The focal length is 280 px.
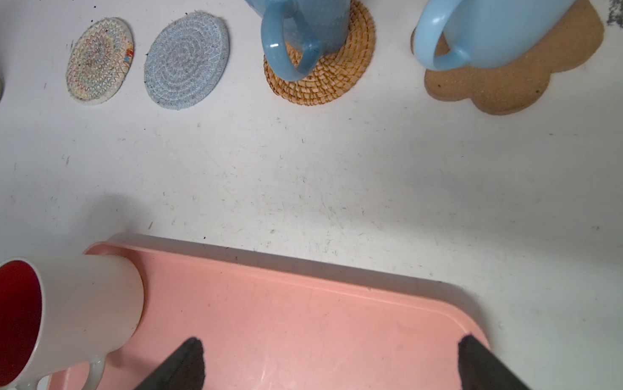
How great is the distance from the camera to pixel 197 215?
0.930 ft

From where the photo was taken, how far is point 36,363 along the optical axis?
0.685 feet

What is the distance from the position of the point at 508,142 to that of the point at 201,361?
22.4cm

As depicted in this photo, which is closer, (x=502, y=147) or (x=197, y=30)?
(x=502, y=147)

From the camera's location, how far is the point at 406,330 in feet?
0.66

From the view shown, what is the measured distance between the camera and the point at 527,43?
170 millimetres

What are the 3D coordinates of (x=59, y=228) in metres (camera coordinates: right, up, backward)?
(-0.289, -0.035, -0.348)

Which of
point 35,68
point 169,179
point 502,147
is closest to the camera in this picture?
point 502,147

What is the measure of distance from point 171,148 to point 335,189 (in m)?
0.19

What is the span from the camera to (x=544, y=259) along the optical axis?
0.18 m

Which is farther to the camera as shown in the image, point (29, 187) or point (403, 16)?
point (29, 187)

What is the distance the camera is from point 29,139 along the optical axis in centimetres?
39.6

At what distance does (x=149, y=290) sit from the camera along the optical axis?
0.28 metres

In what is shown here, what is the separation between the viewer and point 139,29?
0.36 meters

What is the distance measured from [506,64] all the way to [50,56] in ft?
1.81

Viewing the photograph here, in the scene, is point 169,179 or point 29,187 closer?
point 169,179

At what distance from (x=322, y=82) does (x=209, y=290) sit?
0.20 metres

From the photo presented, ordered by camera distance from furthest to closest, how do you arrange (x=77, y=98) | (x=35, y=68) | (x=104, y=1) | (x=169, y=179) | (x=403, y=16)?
(x=35, y=68)
(x=104, y=1)
(x=77, y=98)
(x=169, y=179)
(x=403, y=16)

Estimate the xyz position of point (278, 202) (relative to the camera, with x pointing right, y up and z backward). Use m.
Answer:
(-0.028, -0.006, -0.255)

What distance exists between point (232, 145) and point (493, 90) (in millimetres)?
227

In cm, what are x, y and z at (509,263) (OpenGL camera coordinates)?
(13.6, -4.4, -18.7)

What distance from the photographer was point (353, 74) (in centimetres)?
24.3

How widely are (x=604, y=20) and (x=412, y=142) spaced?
15.4 centimetres
